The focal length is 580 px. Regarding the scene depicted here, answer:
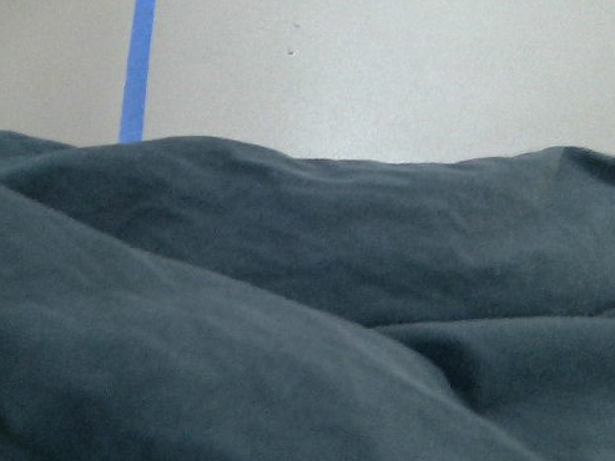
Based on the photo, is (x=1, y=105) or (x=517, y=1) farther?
(x=517, y=1)

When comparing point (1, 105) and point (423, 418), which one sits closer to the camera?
point (423, 418)

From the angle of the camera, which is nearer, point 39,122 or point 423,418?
point 423,418

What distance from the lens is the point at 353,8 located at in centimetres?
31.5

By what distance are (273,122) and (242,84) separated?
0.027 meters

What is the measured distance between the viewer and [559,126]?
0.290 meters

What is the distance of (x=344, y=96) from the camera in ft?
0.914

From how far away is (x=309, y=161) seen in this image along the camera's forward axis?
237 millimetres

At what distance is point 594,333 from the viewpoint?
0.199 metres

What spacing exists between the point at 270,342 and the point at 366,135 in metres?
0.133

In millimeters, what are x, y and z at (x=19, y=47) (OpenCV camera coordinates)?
(-136, -86, 264)

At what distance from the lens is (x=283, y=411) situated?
153 mm

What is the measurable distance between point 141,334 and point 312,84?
16.6cm

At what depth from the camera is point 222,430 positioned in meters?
0.148

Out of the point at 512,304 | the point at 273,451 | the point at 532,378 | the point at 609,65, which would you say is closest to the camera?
the point at 273,451

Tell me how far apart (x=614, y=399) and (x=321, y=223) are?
0.372ft

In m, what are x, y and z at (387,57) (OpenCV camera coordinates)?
(0.041, -0.088, 0.298)

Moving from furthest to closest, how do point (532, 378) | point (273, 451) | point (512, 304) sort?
point (512, 304), point (532, 378), point (273, 451)

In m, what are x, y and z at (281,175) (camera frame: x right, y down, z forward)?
(-0.010, -0.021, 0.219)

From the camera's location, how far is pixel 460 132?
0.278 metres

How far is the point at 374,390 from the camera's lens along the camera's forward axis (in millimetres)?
162

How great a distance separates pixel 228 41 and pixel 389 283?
0.507ft

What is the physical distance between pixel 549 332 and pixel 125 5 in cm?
24.7
